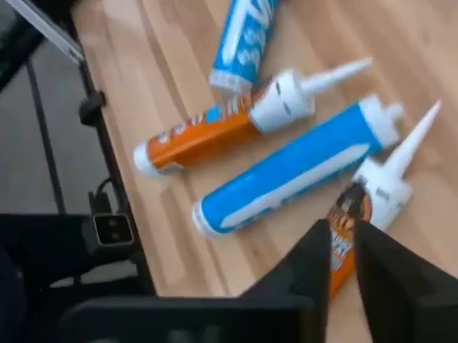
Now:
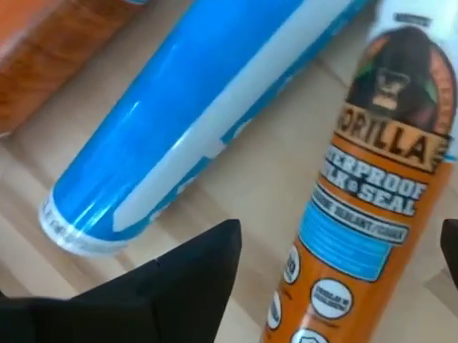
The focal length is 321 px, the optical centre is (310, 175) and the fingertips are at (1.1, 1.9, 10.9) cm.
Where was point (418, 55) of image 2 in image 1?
[360, 193]
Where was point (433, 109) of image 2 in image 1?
[361, 215]
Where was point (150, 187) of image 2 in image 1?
[243, 212]
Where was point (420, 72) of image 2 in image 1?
[359, 200]
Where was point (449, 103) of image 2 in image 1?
[368, 214]
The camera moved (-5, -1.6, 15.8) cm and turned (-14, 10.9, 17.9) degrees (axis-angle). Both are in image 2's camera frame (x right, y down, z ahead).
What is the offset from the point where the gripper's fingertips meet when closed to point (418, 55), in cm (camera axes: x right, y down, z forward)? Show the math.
In image 1: (360, 193)
Lens distortion: small
Corrected for the turn = (360, 193) rotated by (14, -10.9, -17.9) degrees = (290, 108)
Shift in x = 290 - 418 = -128 px
Pixels from centre = 290 - 310 = -20 px
Depth = (focal length · move right - pixels from centre · move ahead) / shift = (321 · (-5) - (-20) · 15.8) / (-128) = (-1605 - (-316)) / (-128) = -1289 / (-128) = 10.1 cm
Right of the camera = (x - centre x) · depth / focal length = (418 - 310) · 10.1 / 321 = 3.4 cm
Down from the camera = (y - centre y) · depth / focal length = (55 - 175) · 10.1 / 321 = -3.8 cm
From the fingertips = (right, down, depth) - fingertips = (3.4, -3.8, 10.1) - (1.1, 1.9, 10.9) = (2.3, -5.7, -0.8) cm
Between the fingers? no
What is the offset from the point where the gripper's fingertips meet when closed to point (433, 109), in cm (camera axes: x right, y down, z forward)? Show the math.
In image 1: (361, 215)
Lens distortion: small
Corrected for the turn = (361, 215) rotated by (14, -10.9, -17.9) degrees = (298, 129)
Shift in x = 298 - 433 = -135 px
Pixels from centre = 298 - 310 = -12 px
Depth = (focal length · move right - pixels from centre · move ahead) / shift = (321 · (-5) - (-12) · 15.8) / (-135) = (-1605 - (-189.6)) / (-135) = -1415.4 / (-135) = 10.5 cm
Right of the camera = (x - centre x) · depth / focal length = (433 - 310) · 10.5 / 321 = 4.0 cm
Down from the camera = (y - centre y) · depth / focal length = (109 - 175) · 10.5 / 321 = -2.2 cm
From the fingertips = (right, down, depth) - fingertips = (4.0, -2.2, 10.5) - (1.1, 1.9, 10.9) = (2.9, -4.1, -0.4) cm
Between the fingers? no
